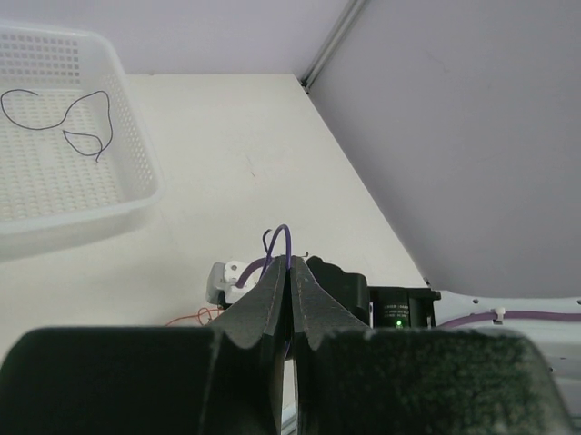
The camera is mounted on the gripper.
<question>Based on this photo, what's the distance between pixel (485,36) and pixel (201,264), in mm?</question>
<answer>694 mm</answer>
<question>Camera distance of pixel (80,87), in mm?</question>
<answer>653 mm</answer>
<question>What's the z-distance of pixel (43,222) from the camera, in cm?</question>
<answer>42.6 cm</answer>
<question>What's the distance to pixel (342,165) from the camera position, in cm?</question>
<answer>91.3 cm</answer>
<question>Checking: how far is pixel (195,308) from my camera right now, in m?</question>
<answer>0.564 m</answer>
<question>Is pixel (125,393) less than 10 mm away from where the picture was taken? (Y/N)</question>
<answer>N</answer>
